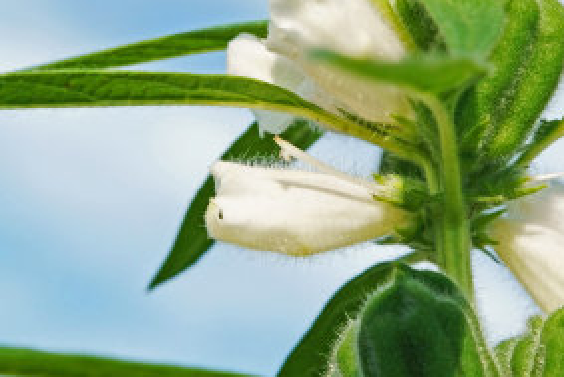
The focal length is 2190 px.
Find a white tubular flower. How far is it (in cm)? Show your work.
Location: (295, 208)
Opposite edges: (210, 202), (405, 216)
Size in pixels = sqrt((405 - 210)**2 + (216 - 202)**2) = 196 px
True size ~ 2.4 cm
Distance = focal length * true size / size in pixels = 2190 * 2.4 / 196 = 26.8 cm
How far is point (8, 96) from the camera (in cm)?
24.5
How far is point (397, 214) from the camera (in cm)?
26.0
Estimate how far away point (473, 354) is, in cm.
24.3
